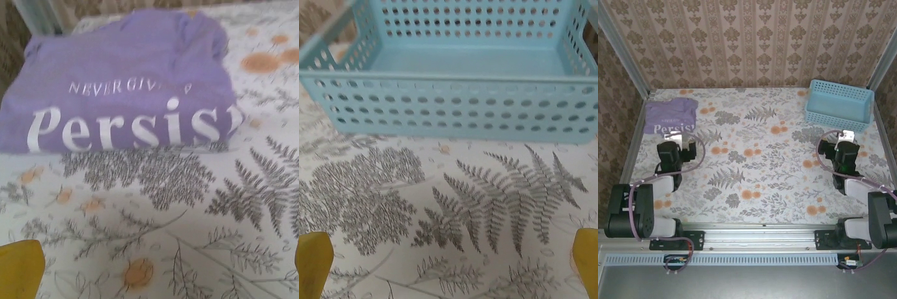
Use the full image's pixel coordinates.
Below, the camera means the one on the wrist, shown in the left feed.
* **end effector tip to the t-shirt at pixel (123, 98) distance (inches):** 6.2
